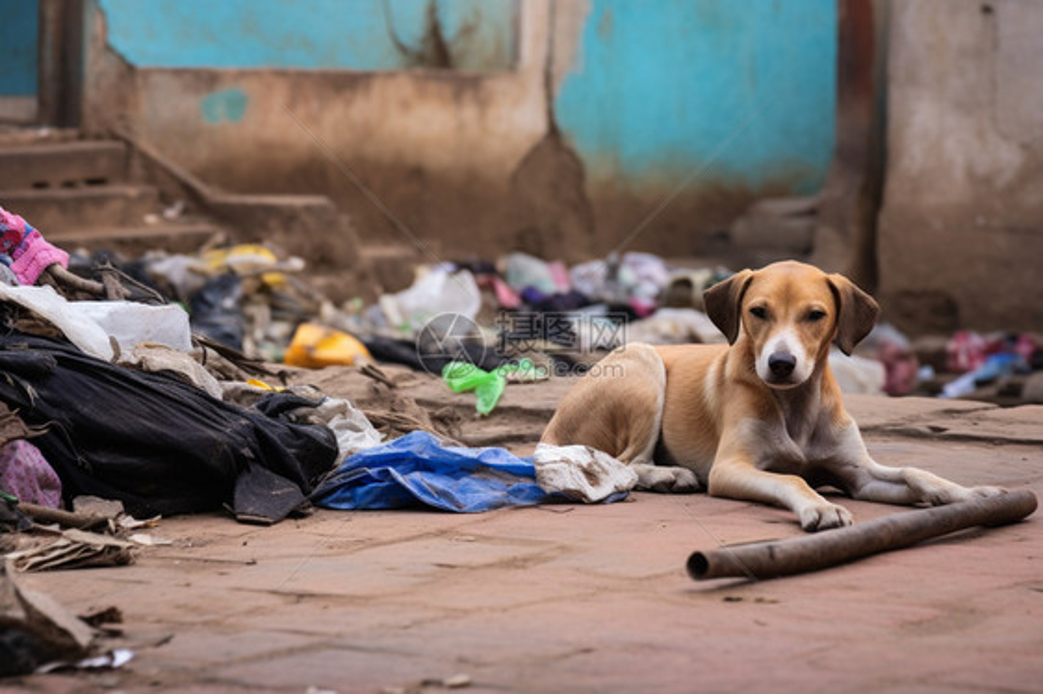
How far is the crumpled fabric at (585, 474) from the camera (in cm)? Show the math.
Endpoints: (532, 455), (638, 481)
Real size ≈ 41.1 cm
Size in the image = √((638 - 532)² + (481 - 455)²) = 109 px
Focal length ≈ 1460 px
Distance from the camera = focal length × real size / size in the image = 1460 × 41.1 / 109 = 550.5 cm
